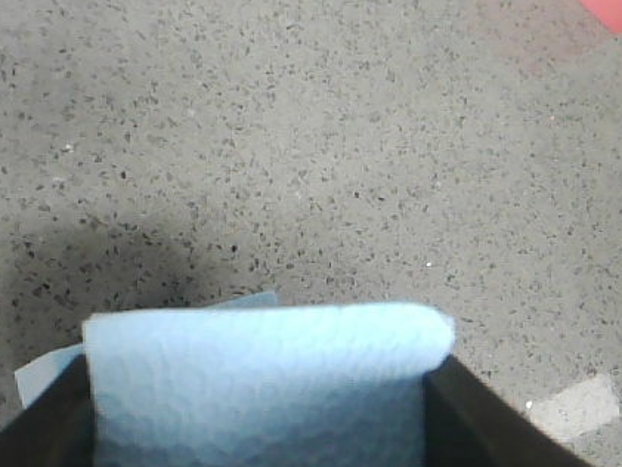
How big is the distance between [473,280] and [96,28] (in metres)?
0.175

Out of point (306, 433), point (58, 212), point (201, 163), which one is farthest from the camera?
point (201, 163)

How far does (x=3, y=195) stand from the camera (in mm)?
219

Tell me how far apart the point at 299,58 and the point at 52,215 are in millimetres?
116

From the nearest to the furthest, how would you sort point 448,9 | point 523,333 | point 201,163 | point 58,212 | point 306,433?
1. point 306,433
2. point 58,212
3. point 201,163
4. point 523,333
5. point 448,9

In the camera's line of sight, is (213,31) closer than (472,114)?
Yes

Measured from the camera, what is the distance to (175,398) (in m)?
0.102

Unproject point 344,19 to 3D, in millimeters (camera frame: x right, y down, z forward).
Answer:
(14, -88, 302)

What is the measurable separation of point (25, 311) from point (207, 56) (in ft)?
0.370

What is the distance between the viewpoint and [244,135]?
0.266m

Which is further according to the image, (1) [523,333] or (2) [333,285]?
(1) [523,333]

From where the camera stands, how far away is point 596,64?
373 millimetres

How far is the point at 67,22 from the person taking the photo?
0.242m

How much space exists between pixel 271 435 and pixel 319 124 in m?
0.193

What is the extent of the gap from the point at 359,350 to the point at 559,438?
228 millimetres

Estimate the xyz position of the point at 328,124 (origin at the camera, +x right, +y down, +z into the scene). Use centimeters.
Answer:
(0.7, -4.3, 28.5)

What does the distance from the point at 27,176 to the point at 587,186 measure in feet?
0.823

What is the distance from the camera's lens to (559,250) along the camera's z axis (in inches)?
13.00

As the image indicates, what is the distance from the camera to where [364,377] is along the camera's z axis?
0.108 meters

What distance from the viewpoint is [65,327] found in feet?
0.718

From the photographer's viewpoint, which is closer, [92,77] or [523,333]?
[92,77]

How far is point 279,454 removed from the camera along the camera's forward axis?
10.4 centimetres

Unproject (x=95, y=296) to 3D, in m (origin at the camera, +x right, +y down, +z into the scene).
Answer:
(-0.068, 0.020, 0.226)
